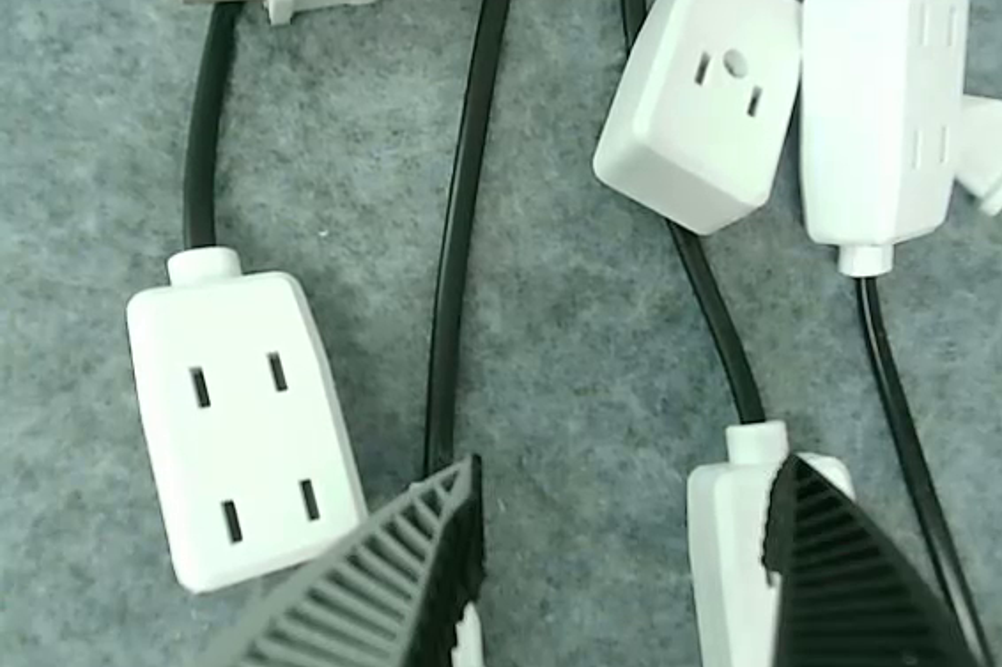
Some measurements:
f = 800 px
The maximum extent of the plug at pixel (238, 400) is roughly 5.4 cm.
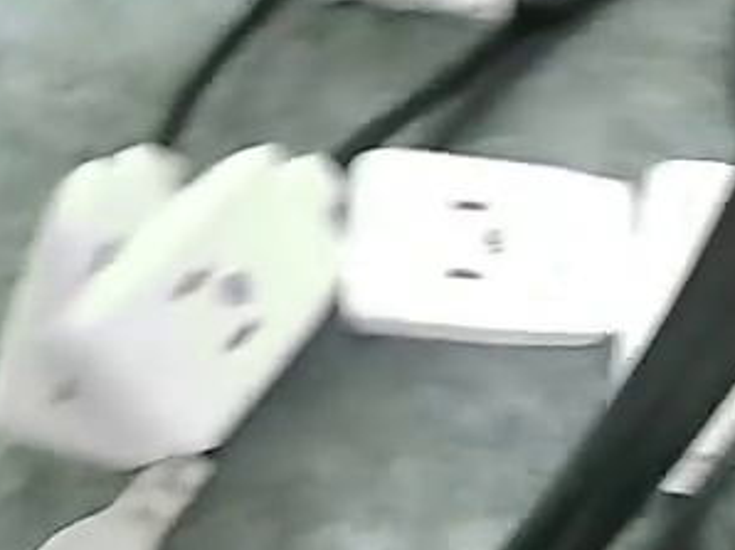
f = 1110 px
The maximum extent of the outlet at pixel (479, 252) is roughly 4.9 cm.
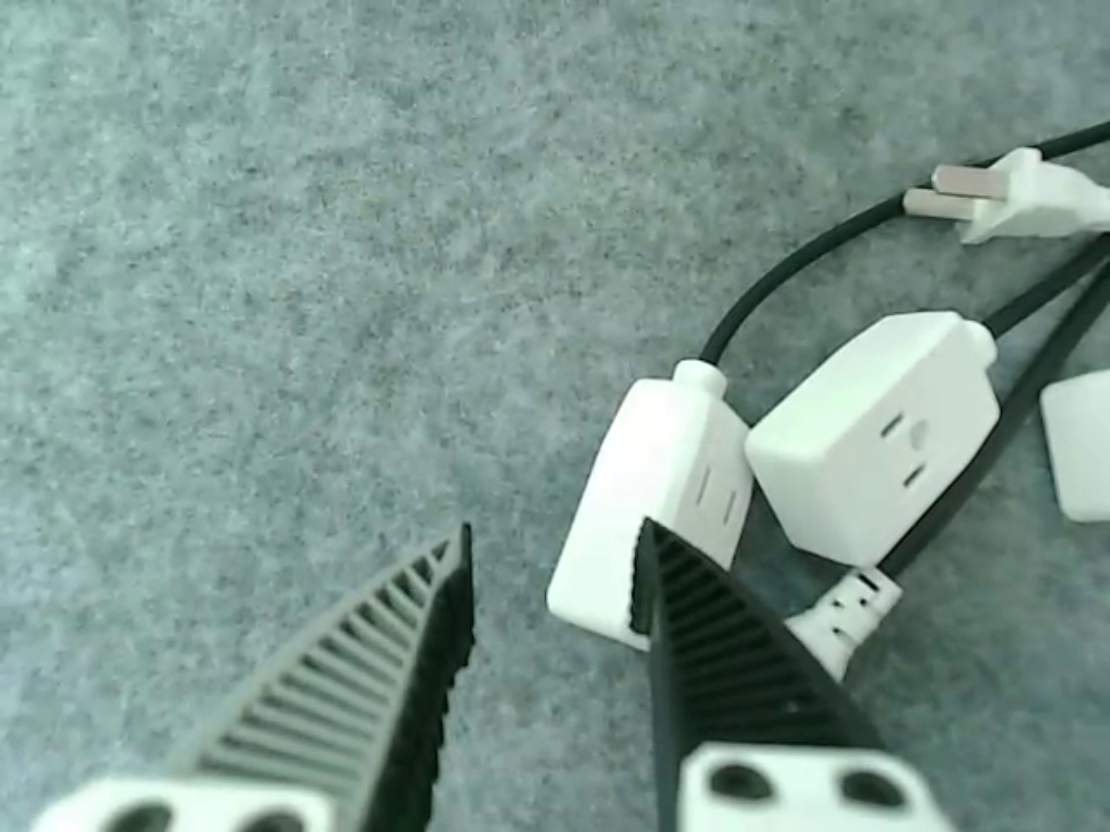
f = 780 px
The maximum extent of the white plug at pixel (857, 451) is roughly 5.6 cm.
